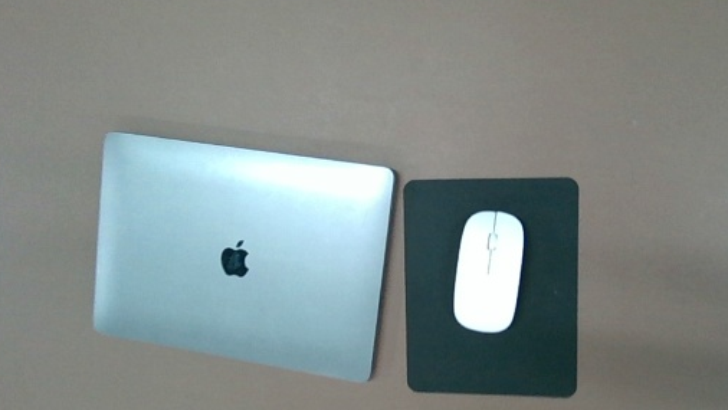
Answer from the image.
**Question:** Tell me if the mouse at pixel column 488, row 279 would slide into a 10 cm opening without touching the sides. Write 1 for yes and 0 for no.
**Answer:** 1

**Question:** Measure longest side of the mouse at pixel column 488, row 279.
**Answer:** approximately 11.4 cm

**Question:** Depth of the mouse at pixel column 488, row 279 from the viewer?
**Answer:** approximately 52.1 cm

